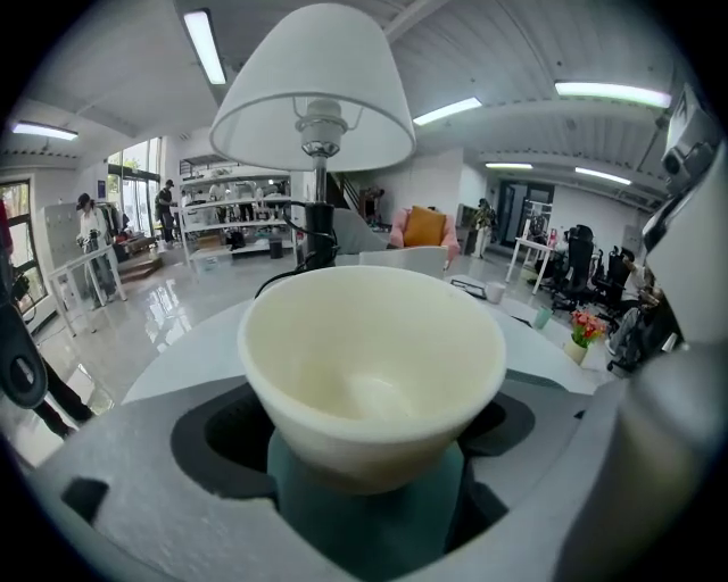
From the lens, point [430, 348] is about 11 centimetres away.
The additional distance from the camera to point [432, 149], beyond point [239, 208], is 120 centimetres.
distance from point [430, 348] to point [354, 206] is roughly 643 centimetres
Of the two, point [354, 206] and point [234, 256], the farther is point [354, 206].
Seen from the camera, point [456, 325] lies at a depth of 10 centimetres.
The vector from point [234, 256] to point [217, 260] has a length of 43 centimetres.
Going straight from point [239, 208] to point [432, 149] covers 481 centimetres.
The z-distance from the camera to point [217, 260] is 221 centimetres.
